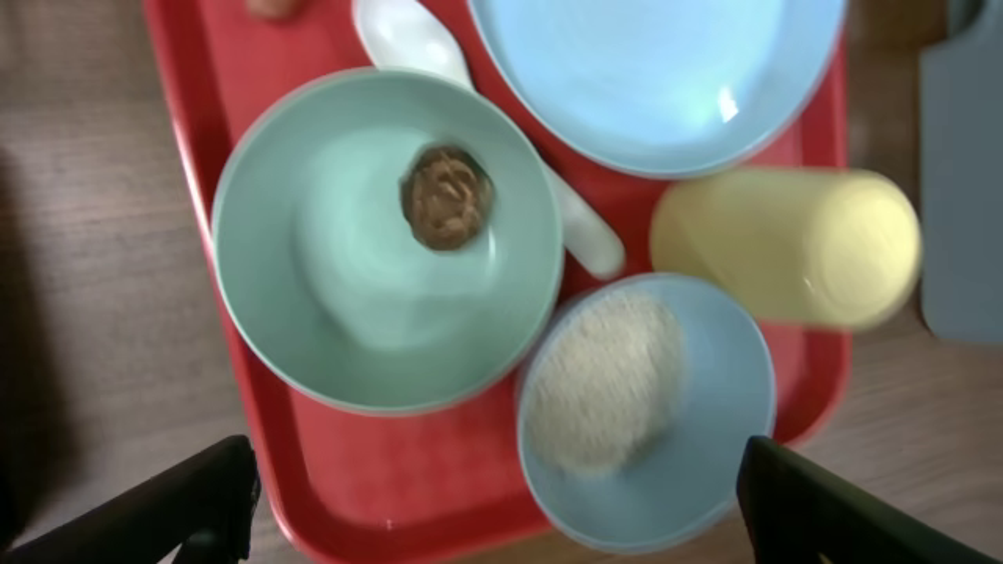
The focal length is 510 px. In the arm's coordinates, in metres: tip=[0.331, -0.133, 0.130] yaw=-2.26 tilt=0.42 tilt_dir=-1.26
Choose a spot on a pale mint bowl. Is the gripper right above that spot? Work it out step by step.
Pale mint bowl: at (387, 323)
Going straight down, the gripper lands at: (429, 326)
Error right in the image ≈ -0.018 m
Error up in the image ≈ 0.002 m
Image right, in the arm's axes = (cos(yaw), sin(yaw)) = (cos(-2.26), sin(-2.26)) = (-0.636, -0.772)
Image up, in the arm's axes = (-sin(yaw), cos(yaw)) = (0.772, -0.636)
Move = error right · image right + error up · image up = -0.018 · (-0.636, -0.772) + 0.002 · (0.772, -0.636) = (0.013, 0.013) m
Goal = tip + move = (0.331, -0.133) + (0.013, 0.013) = (0.344, -0.120) m
Distance to move = √(0.013² + 0.013²) = 0.018 m
Lined up (within 0.02 m)? 0.018 < 0.02, so yes
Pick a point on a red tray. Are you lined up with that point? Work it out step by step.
Red tray: at (395, 491)
Going straight down, the gripper lands at: (429, 326)
Error right in the image ≈ -0.016 m
Error up in the image ≈ -0.079 m
Image right, in the arm's axes = (cos(yaw), sin(yaw)) = (cos(-2.26), sin(-2.26)) = (-0.636, -0.772)
Image up, in the arm's axes = (-sin(yaw), cos(yaw)) = (0.772, -0.636)
Move = error right · image right + error up · image up = -0.016 · (-0.636, -0.772) + (-0.079) · (0.772, -0.636) = (-0.051, 0.063) m
Goal = tip + move = (0.331, -0.133) + (-0.051, 0.063) = (0.280, -0.070) m
Distance to move = √((-0.051)² + 0.063²) = 0.081 m
Lined up (within 0.02 m)? 0.081 ≥ 0.02, so no
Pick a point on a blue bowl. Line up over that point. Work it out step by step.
Blue bowl: at (666, 83)
Going straight down, the gripper lands at: (429, 326)
Error right in the image ≈ 0.112 m
Error up in the image ≈ 0.113 m
Image right, in the arm's axes = (cos(yaw), sin(yaw)) = (cos(-2.26), sin(-2.26)) = (-0.636, -0.772)
Image up, in the arm's axes = (-sin(yaw), cos(yaw)) = (0.772, -0.636)
Move = error right · image right + error up · image up = 0.112 · (-0.636, -0.772) + 0.113 · (0.772, -0.636) = (0.016, -0.158) m
Goal = tip + move = (0.331, -0.133) + (0.016, -0.158) = (0.347, -0.291) m
Distance to move = √(0.016² + (-0.158)²) = 0.159 m
Lined up already (within 0.02 m)? 0.159 ≥ 0.02, so no
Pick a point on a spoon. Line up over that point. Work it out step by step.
Spoon: at (409, 41)
Going straight down, the gripper lands at: (429, 326)
Error right in the image ≈ -0.009 m
Error up in the image ≈ 0.117 m
Image right, in the arm's axes = (cos(yaw), sin(yaw)) = (cos(-2.26), sin(-2.26)) = (-0.636, -0.772)
Image up, in the arm's axes = (-sin(yaw), cos(yaw)) = (0.772, -0.636)
Move = error right · image right + error up · image up = -0.009 · (-0.636, -0.772) + 0.117 · (0.772, -0.636) = (0.096, -0.067) m
Goal = tip + move = (0.331, -0.133) + (0.096, -0.067) = (0.427, -0.200) m
Distance to move = √(0.096² + (-0.067)²) = 0.117 m
Lined up already (within 0.02 m)? 0.117 ≥ 0.02, so no
